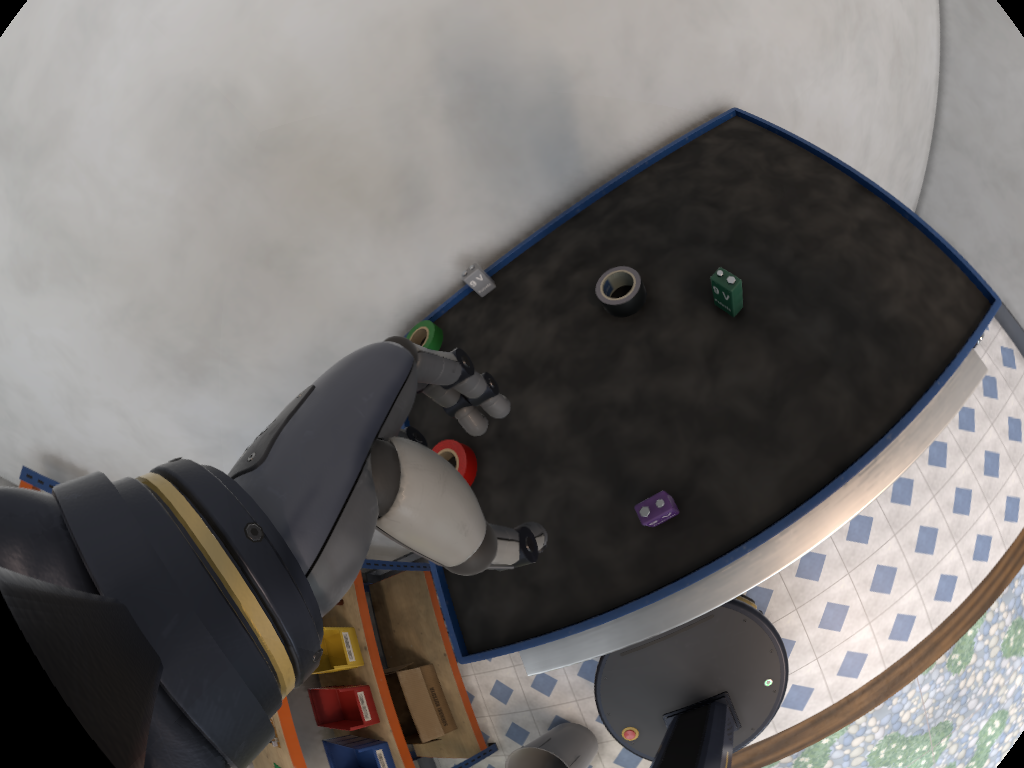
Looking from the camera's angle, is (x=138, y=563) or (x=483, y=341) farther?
(x=483, y=341)

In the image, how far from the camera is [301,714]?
0.842 m

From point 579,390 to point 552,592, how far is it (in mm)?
199

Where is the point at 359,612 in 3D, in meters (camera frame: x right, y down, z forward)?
(-0.520, 0.779, 1.032)

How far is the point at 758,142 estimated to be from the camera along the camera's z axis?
355 millimetres

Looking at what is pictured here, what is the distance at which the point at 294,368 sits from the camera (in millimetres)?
556

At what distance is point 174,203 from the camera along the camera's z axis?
0.928 ft

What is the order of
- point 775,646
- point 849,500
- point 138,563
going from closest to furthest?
1. point 138,563
2. point 849,500
3. point 775,646

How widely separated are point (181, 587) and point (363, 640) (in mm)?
1331

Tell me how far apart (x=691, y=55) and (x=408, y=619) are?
192.6 cm

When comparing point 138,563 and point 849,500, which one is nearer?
point 138,563

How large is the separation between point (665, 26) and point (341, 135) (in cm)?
43.5

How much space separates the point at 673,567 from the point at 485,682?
1.401 meters

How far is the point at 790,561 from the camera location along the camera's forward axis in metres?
0.228

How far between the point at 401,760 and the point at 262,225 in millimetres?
1432

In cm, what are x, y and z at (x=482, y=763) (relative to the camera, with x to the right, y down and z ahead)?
(-12.3, 158.8, 97.5)

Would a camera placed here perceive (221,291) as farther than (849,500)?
Yes

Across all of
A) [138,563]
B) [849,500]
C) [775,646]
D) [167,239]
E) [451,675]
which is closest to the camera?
[138,563]

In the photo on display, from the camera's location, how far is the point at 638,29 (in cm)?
29.8

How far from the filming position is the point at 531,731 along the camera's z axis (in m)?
0.975

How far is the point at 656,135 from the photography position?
43.2 centimetres

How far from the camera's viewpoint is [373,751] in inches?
27.42

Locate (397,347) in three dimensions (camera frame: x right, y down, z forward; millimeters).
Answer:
(-41, -13, 129)
